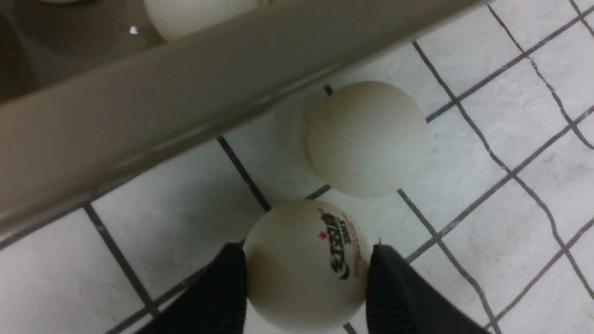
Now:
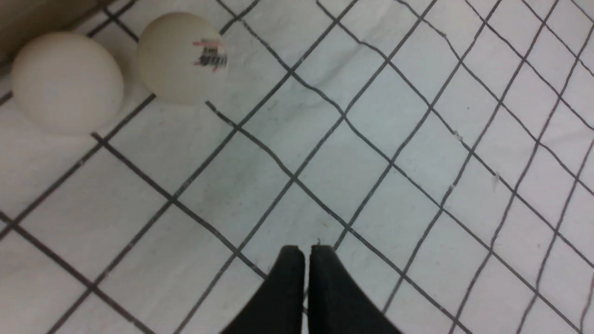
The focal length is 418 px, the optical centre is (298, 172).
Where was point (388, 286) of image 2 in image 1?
out of view
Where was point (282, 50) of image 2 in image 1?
[566, 100]
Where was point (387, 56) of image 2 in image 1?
out of view
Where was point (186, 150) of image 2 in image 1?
[457, 186]
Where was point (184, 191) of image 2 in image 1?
[449, 232]
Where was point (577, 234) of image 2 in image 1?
out of view
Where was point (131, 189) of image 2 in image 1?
[398, 215]
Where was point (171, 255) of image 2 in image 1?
hidden
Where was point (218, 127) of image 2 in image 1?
[490, 169]
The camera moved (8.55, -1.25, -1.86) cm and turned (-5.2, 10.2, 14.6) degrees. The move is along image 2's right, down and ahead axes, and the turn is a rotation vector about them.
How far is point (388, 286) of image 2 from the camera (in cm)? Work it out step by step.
Same point in image 1: out of view, so can't triangulate
Estimated depth ≈ 22.4 cm
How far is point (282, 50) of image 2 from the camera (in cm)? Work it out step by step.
Same point in image 1: (566, 100)
Lens distortion: small
With the camera's turn undone = (566, 100) rotated by (5.2, -10.2, -14.6) degrees = (448, 16)
Parallax in x = 448 - 282 = 166 px
Pixels from centre = 448 - 298 = 150 px
Depth = (focal length × move right - pixels from centre × move ahead) / parallax = (418 × 8.55 - 150 × (-1.86)) / 166 = (3573.9 - (-279)) / 166 = 3852.9 / 166 = 23.2 cm
